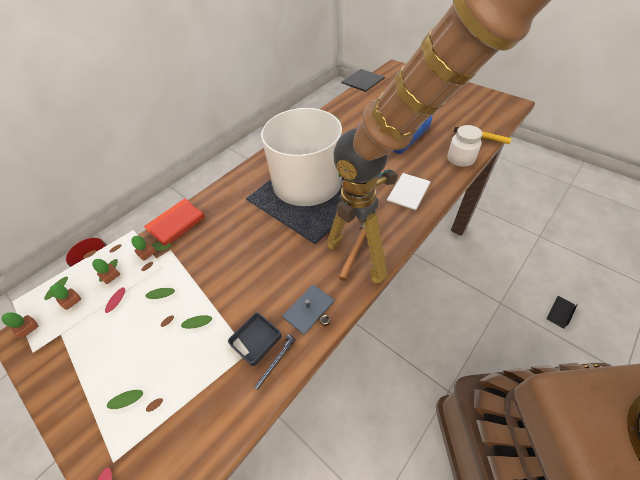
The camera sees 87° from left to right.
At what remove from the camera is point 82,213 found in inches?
74.74

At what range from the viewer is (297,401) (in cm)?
135.6

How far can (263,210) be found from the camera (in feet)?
3.24

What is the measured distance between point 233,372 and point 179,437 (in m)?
0.14

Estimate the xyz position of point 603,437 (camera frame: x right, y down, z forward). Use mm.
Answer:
(524, 365, 628)

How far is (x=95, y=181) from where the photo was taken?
1.87 meters

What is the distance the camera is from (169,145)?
6.900 ft

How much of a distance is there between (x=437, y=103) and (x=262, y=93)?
7.528 feet

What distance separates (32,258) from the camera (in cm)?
179.8

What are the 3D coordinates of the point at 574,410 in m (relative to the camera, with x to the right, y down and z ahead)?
(0.493, 0.330, 0.658)

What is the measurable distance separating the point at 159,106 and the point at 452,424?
6.870 feet

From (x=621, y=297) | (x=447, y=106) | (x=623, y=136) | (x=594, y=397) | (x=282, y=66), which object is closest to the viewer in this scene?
(x=594, y=397)

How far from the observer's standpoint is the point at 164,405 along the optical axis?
26.50 inches

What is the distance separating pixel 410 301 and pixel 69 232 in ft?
6.16

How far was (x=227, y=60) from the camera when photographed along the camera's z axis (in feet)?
6.97

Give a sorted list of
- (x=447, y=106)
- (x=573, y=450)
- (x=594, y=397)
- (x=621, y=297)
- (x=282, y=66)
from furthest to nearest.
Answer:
(x=282, y=66) > (x=621, y=297) > (x=447, y=106) > (x=594, y=397) > (x=573, y=450)

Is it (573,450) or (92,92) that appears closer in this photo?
(573,450)

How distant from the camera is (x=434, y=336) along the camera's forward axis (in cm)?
148.9

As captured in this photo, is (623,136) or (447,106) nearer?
(447,106)

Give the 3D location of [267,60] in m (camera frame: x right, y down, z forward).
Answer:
(-0.365, -1.247, 2.359)

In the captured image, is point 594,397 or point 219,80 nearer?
point 594,397

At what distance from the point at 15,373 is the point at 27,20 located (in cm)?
142.0

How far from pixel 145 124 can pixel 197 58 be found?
1.601 ft
